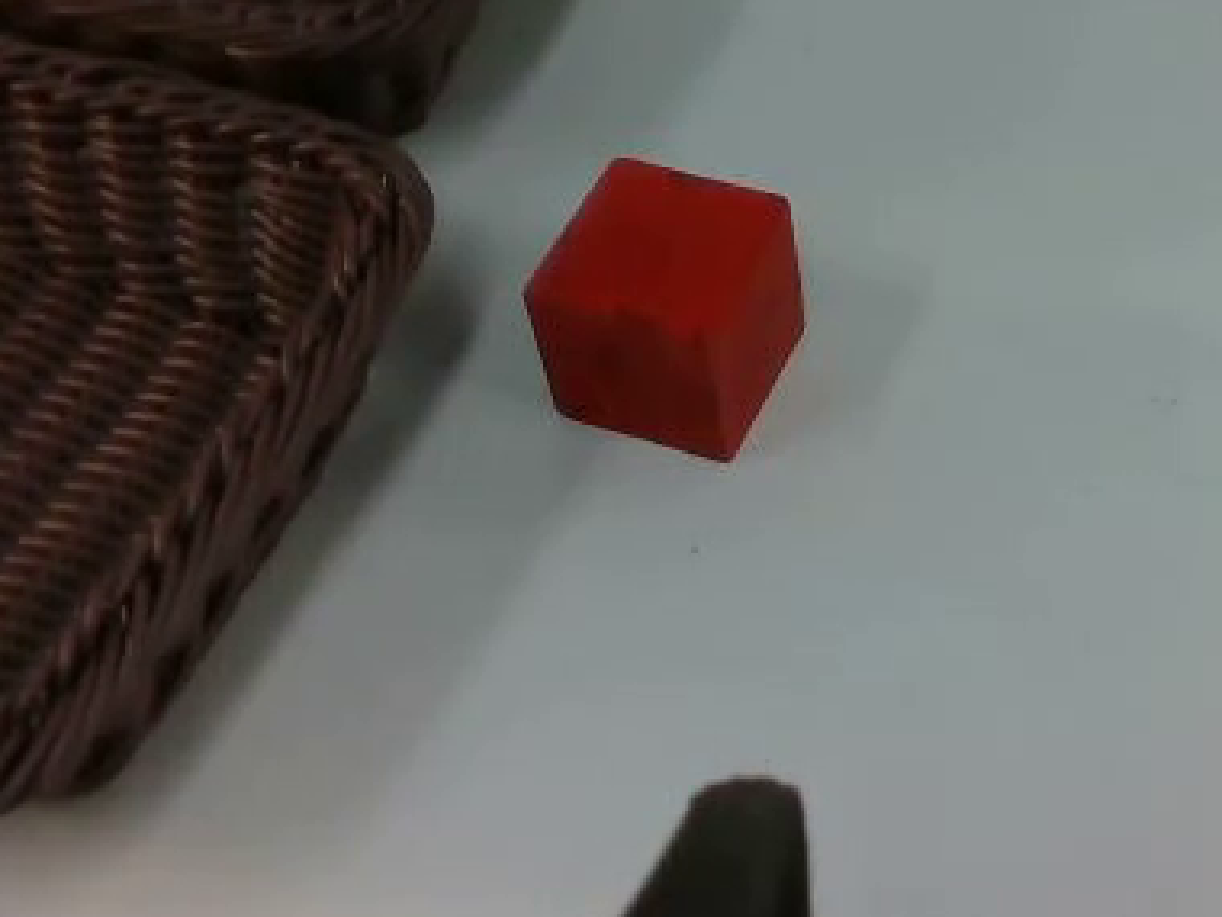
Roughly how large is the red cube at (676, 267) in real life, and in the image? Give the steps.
Real size ≈ 6.6 cm
Endpoints: (631, 432), (702, 177)
Apparent size = √((702 - 631)² + (432 - 177)²) = 265 px
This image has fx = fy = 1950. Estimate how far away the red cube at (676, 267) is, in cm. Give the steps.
Distance = focal length · real size / apparent size = 1950 · 6.6 / 265 = 48.6 cm
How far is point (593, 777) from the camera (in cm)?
43.3
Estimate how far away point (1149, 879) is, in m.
0.412
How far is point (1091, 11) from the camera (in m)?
0.590
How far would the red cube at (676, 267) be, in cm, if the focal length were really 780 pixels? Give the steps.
Distance = focal length · real size / apparent size = 780 · 6.6 / 265 = 19.4 cm
